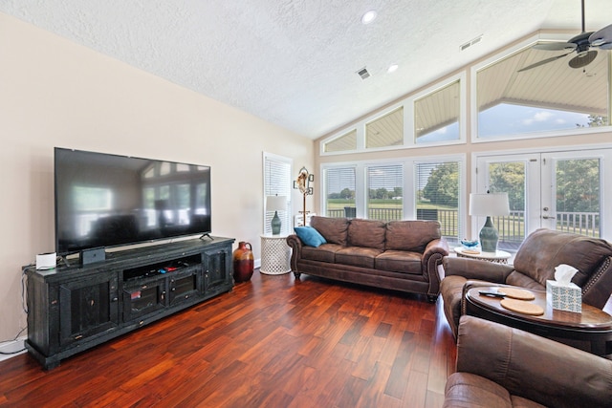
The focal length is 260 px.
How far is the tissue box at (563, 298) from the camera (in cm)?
161.6
